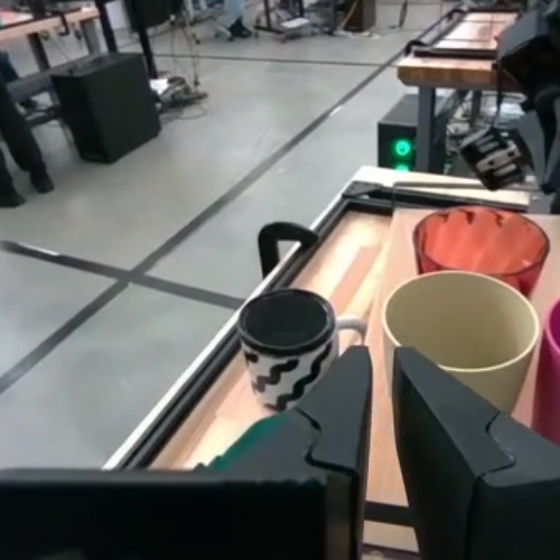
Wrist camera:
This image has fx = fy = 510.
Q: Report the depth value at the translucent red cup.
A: 35.5 centimetres
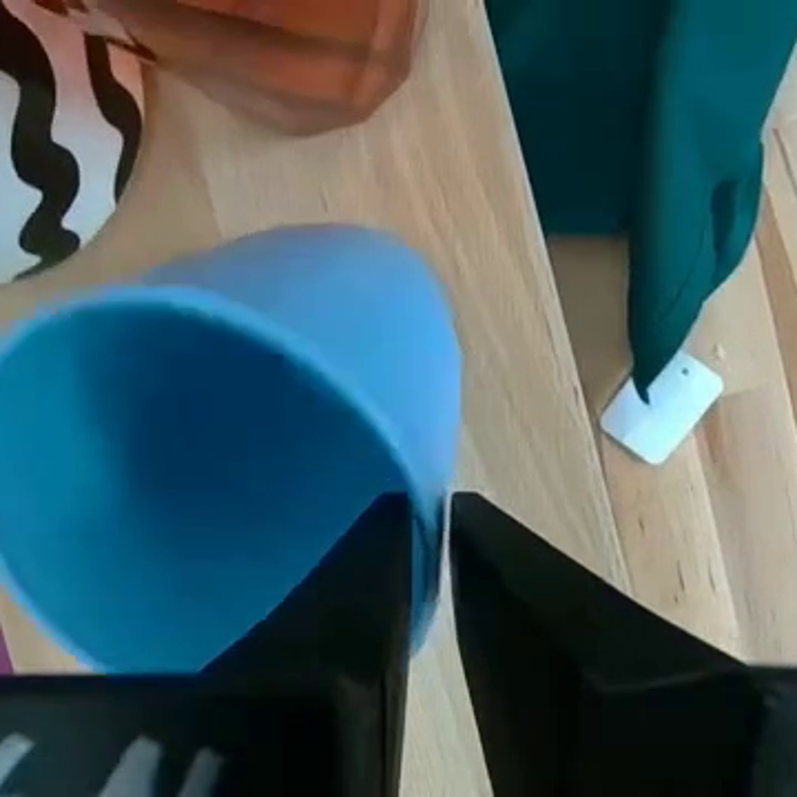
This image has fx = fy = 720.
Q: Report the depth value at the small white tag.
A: 33.2 centimetres
